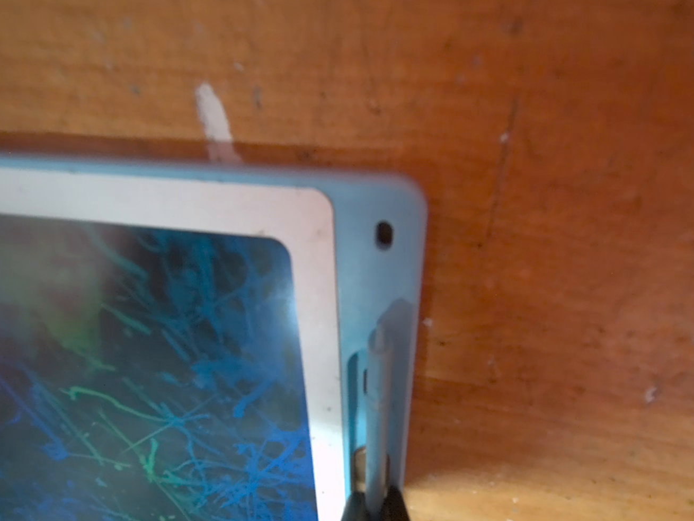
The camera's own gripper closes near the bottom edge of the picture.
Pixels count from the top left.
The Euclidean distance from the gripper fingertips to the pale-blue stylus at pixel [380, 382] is 0.041 m.
